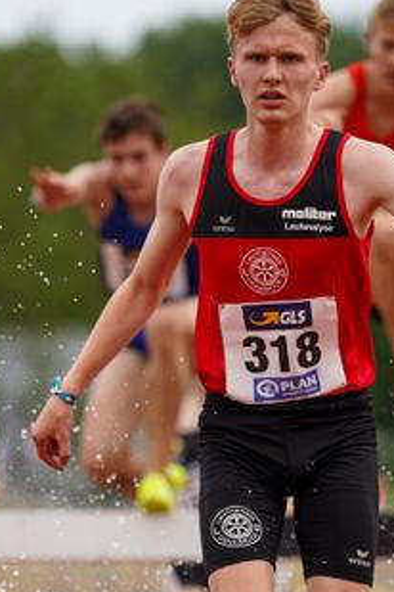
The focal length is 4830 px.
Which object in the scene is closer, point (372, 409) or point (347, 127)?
point (372, 409)

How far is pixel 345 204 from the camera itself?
1378 centimetres

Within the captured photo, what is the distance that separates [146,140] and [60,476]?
2513 mm

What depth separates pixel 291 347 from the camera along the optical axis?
45.4ft

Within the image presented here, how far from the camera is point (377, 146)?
14.0m

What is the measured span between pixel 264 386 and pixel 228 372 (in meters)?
0.13

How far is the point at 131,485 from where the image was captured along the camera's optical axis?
21.7m

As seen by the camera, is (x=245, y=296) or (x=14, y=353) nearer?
(x=245, y=296)

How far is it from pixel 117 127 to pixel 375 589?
324 cm

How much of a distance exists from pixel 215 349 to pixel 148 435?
7.54 meters

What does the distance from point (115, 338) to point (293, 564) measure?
588 centimetres

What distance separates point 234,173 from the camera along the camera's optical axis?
13994mm

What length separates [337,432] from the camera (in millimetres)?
13924

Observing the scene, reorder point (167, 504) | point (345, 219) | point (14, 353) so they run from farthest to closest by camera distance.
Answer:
point (14, 353), point (167, 504), point (345, 219)

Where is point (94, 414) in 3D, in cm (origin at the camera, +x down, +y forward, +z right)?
(53, 2171, -46)

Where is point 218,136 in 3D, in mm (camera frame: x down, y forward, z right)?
(-469, 14293, 65)

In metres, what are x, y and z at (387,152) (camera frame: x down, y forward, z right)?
(-0.41, 13.93, 0.55)

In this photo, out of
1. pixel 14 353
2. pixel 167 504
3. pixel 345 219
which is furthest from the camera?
pixel 14 353

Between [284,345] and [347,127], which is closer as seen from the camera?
[284,345]

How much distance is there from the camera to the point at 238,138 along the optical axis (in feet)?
46.5

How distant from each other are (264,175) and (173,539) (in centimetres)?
580

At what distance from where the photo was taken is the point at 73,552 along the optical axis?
19625 mm

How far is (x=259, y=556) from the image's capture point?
1375cm
